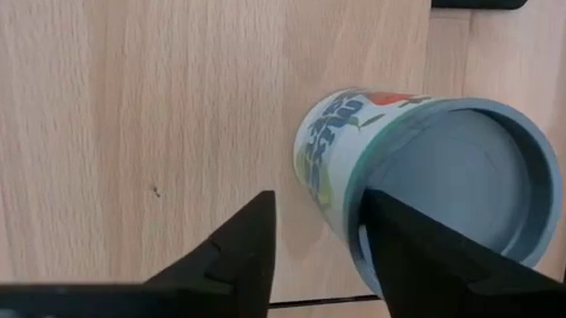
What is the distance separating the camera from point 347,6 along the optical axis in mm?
162

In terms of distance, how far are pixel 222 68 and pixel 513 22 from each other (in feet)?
0.615

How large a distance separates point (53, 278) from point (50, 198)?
0.128 feet

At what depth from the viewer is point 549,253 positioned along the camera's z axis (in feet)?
0.884

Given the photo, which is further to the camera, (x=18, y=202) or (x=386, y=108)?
(x=18, y=202)

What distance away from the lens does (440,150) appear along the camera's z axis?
0.361ft

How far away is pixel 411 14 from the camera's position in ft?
0.549

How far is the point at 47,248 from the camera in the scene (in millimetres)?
163

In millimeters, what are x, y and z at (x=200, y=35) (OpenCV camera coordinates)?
(-35, -52, 155)

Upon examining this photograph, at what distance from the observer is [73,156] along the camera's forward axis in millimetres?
156

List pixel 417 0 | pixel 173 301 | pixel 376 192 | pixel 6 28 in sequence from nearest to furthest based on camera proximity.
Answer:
1. pixel 173 301
2. pixel 376 192
3. pixel 6 28
4. pixel 417 0

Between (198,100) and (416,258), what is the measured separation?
0.117 metres

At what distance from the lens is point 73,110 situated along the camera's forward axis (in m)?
0.152

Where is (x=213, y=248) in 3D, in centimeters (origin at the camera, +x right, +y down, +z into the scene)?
(-1.3, 1.7, 7.1)

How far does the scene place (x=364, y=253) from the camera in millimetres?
103

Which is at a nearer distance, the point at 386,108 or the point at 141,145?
the point at 386,108

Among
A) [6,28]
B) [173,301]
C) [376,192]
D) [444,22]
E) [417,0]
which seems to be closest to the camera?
[173,301]

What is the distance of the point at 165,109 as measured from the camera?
158mm

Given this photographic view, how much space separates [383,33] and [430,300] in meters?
0.132

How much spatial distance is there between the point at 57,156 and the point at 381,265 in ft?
0.457

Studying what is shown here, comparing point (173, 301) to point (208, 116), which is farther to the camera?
point (208, 116)

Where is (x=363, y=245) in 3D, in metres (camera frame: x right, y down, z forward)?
(0.022, 0.024, 0.102)

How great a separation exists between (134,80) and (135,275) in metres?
0.090
